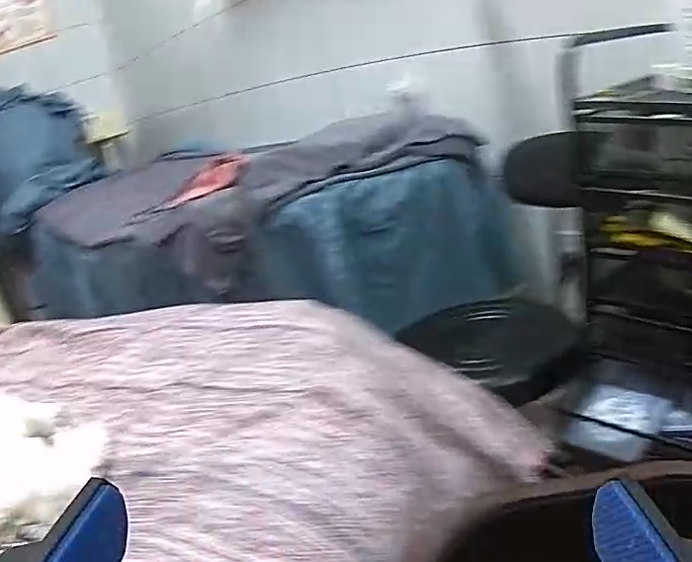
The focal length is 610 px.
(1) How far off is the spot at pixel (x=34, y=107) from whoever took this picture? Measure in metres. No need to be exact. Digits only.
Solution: 2.52
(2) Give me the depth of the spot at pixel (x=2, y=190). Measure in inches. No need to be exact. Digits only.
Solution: 86
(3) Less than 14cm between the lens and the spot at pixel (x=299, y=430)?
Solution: Nope
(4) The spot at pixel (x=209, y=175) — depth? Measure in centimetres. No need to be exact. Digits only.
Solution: 106
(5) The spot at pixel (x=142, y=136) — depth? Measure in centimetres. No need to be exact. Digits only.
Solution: 294
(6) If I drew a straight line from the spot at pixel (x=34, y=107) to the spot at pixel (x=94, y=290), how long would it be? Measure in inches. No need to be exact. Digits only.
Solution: 60
